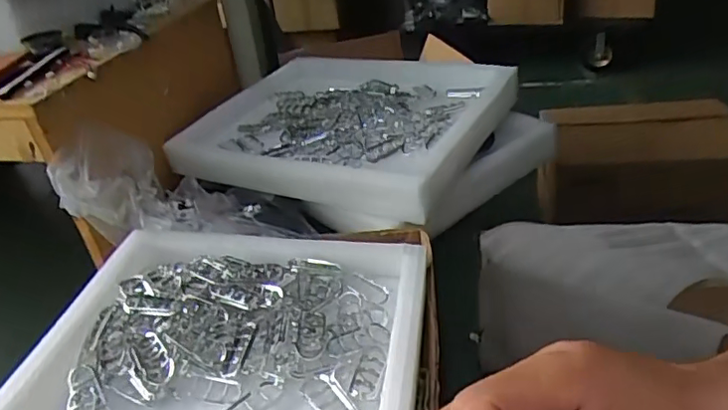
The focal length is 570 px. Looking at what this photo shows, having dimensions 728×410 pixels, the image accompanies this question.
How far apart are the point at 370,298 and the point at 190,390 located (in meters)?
0.156

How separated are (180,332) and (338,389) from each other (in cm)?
13.2

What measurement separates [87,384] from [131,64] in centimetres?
36.5

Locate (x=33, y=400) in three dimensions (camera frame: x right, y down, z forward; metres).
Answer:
(-0.230, 0.136, 0.398)

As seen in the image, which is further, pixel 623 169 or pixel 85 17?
pixel 623 169

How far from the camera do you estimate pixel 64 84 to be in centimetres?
54.8

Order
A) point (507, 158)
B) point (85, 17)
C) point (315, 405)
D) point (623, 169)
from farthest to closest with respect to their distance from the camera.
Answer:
1. point (623, 169)
2. point (85, 17)
3. point (507, 158)
4. point (315, 405)

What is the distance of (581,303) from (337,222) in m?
0.558

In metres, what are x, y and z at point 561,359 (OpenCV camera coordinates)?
(0.074, 0.058, 0.214)

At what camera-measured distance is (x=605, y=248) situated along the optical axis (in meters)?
1.056

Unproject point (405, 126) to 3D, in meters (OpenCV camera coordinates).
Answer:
(0.048, -0.091, 0.666)

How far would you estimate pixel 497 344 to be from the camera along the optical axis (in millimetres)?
993

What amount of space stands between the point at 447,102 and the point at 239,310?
379 mm

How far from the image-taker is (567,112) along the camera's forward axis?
5.670 ft

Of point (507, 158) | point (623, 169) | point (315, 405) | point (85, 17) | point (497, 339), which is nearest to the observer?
point (315, 405)

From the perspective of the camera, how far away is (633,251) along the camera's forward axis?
103.8 centimetres

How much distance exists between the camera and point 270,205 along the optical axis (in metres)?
0.652

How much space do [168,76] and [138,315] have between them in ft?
1.099

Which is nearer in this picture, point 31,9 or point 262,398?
point 262,398

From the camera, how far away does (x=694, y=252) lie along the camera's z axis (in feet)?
3.528

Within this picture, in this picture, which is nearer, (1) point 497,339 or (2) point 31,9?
(2) point 31,9

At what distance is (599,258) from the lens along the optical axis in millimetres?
1033

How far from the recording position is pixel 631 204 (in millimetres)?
1543
